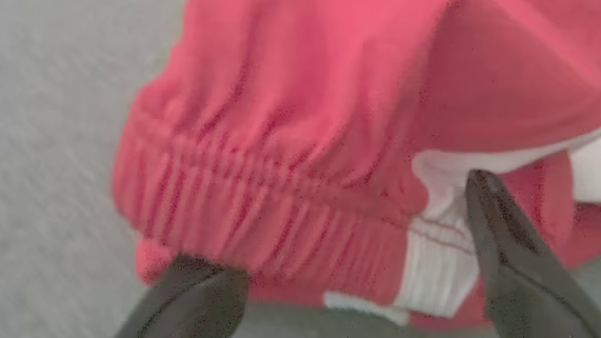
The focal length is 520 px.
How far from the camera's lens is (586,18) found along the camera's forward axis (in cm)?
15.5

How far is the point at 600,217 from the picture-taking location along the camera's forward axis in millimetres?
160

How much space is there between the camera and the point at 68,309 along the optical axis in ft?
0.424

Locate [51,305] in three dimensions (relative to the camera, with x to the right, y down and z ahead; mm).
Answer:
(-58, 32, 129)

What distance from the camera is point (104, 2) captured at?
0.221m

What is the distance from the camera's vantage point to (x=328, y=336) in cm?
13.2

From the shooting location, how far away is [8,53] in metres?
0.192

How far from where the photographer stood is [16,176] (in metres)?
0.154

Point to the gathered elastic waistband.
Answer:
(278, 222)

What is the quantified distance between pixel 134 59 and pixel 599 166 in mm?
164

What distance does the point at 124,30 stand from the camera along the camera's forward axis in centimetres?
20.8

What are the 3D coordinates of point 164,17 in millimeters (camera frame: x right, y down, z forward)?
(-55, -63, 217)
